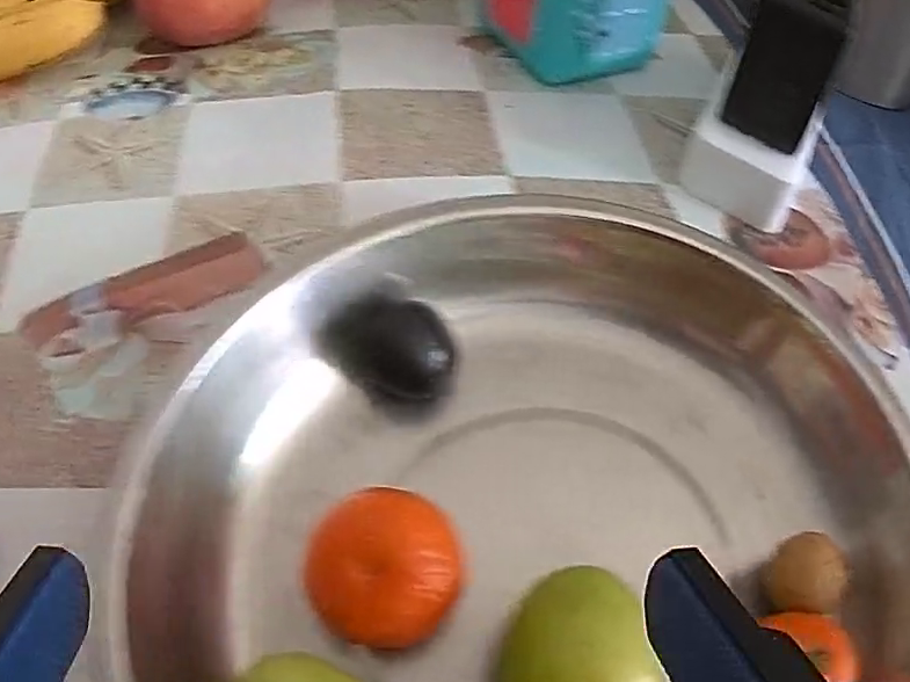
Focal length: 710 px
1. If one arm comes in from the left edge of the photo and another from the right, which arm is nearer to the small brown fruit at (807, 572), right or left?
Right
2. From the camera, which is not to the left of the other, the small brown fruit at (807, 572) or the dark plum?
The small brown fruit
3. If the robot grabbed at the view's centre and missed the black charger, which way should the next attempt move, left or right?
Right
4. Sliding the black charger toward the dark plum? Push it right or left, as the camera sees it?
Left
